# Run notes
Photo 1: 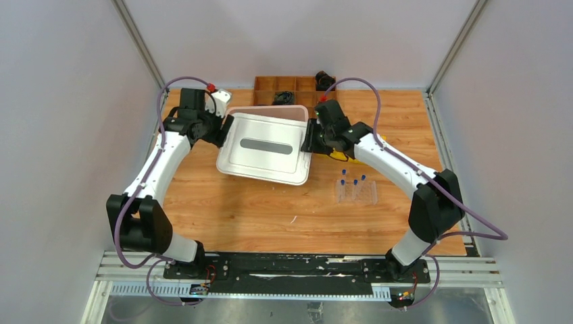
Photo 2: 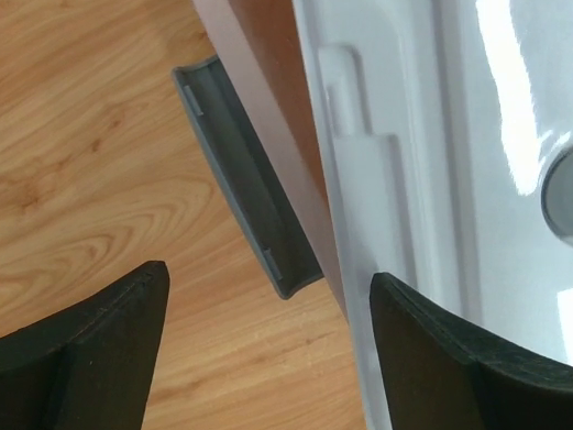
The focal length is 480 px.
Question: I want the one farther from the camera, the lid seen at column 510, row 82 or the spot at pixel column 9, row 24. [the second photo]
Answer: The spot at pixel column 9, row 24.

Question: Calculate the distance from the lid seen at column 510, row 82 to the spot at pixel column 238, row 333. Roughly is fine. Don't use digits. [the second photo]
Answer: Twenty-five centimetres.

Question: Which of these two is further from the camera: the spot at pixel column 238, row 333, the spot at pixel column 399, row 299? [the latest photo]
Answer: The spot at pixel column 238, row 333.

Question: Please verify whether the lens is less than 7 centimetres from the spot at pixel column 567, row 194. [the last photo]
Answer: No.

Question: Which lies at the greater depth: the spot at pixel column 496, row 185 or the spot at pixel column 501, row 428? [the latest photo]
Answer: The spot at pixel column 496, row 185.

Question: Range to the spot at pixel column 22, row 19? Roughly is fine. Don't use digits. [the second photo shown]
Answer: Thirty-three centimetres.

